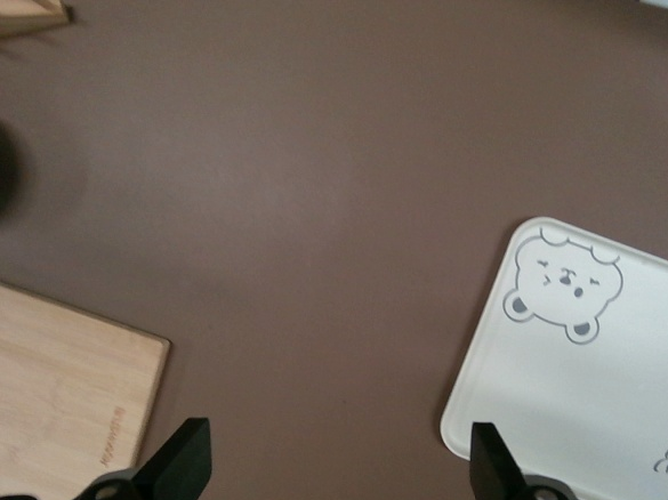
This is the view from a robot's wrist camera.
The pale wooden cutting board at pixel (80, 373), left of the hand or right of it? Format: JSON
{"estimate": "left"}
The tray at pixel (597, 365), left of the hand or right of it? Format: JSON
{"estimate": "right"}
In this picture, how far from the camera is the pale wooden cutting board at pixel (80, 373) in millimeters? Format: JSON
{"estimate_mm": 479}
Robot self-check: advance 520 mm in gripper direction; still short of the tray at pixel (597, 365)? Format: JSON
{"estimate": false}
